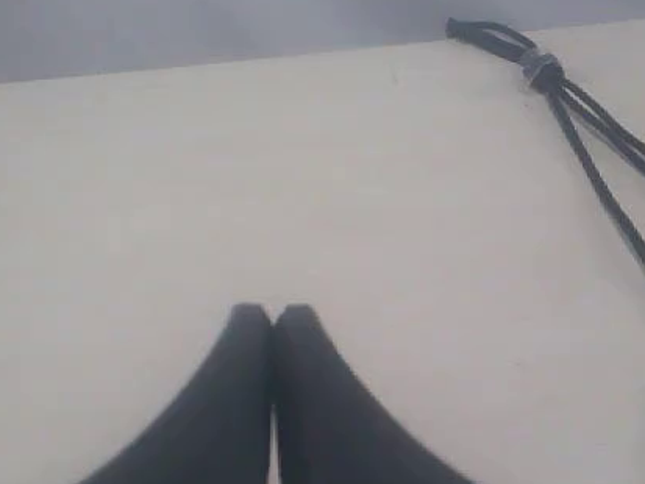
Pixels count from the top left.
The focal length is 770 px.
**Which sits further from the lens, the surface at (91, 185) or the surface at (644, 325)?
Options: the surface at (644, 325) | the surface at (91, 185)**
the surface at (91, 185)

**How far does the camera sit from the surface at (483, 359)?
Options: 8 in | 29 in | 4 in | 15 in**
15 in

**Of the surface at (406, 150) and the surface at (144, 32), which sits deeper in the scene?
Options: the surface at (144, 32) | the surface at (406, 150)**
the surface at (144, 32)

**Tell me how far it is between the surface at (406, 150) and the surface at (91, 185).
Options: 5 in | 9 in**
9 in

**Compute the depth of the surface at (180, 46) in camera coordinates.
Options: 27 in | 39 in**
39 in

**Judging from the image, how far is the surface at (189, 61) from the surface at (644, 325)?
Options: 17 in | 88 in | 29 in | 51 in**
29 in

